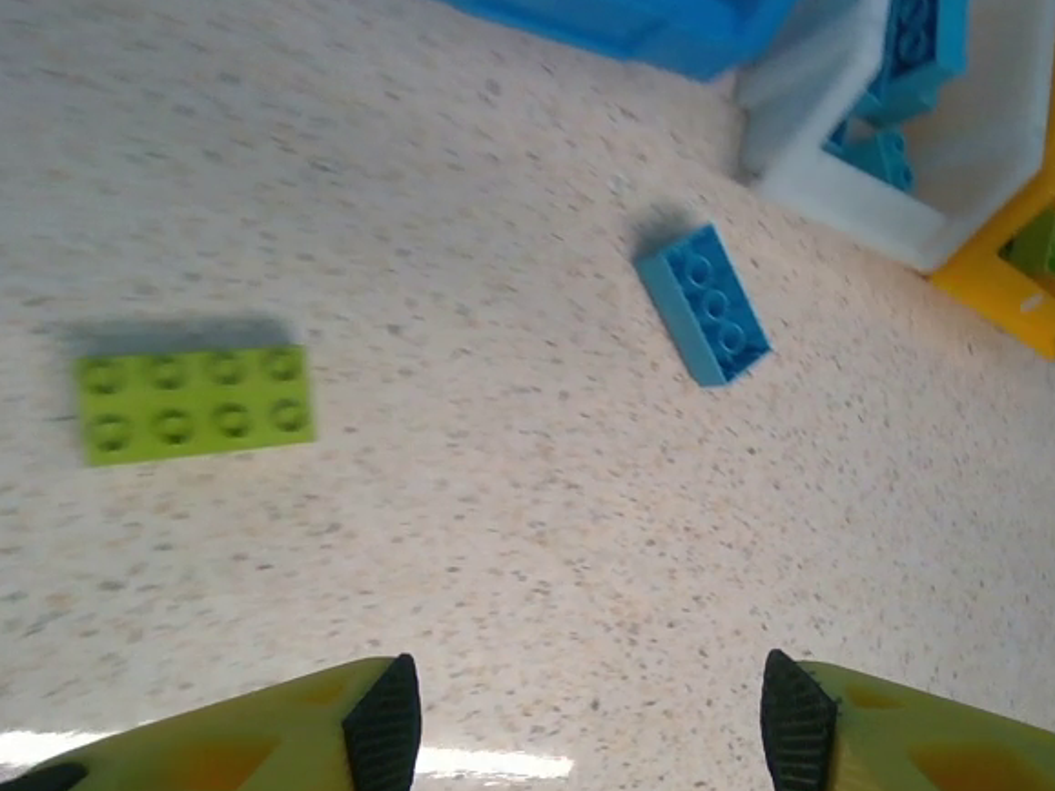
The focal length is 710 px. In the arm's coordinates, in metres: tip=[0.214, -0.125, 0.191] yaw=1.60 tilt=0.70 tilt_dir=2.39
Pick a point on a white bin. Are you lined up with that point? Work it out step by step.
White bin: at (839, 172)
Going straight down, the gripper lands at: (332, 533)
Error right in the image ≈ 0.201 m
Error up in the image ≈ 0.149 m
Image right, in the arm's axes = (cos(yaw), sin(yaw)) = (cos(1.60), sin(1.60)) = (-0.029, 1.000)
Image up, in the arm's axes = (-sin(yaw), cos(yaw)) = (-1.000, -0.029)
Move = error right · image right + error up · image up = 0.201 · (-0.029, 1.000) + 0.149 · (-1.000, -0.029) = (-0.155, 0.197) m
Target = tip + move = (0.214, -0.125) + (-0.155, 0.197) = (0.059, 0.072) m
Distance to move = √((-0.155)² + 0.197²) = 0.251 m
Lined up (within 0.02 m)? 0.251 ≥ 0.02, so no
